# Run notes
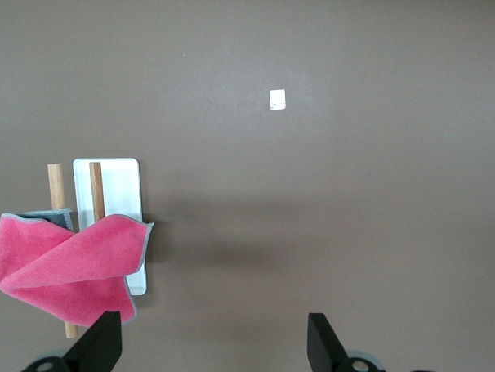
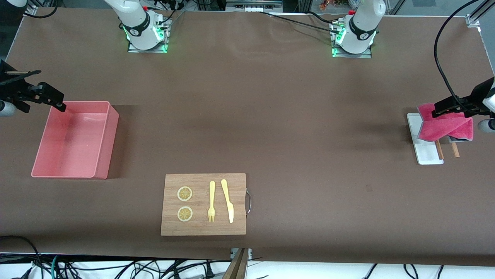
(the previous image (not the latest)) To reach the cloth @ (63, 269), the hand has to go left.
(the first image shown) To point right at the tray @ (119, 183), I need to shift 185 millimetres left and 56 millimetres up.
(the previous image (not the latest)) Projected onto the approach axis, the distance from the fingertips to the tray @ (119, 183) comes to 366 millimetres.
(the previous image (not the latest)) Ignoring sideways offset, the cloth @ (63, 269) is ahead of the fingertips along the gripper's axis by 220 millimetres.
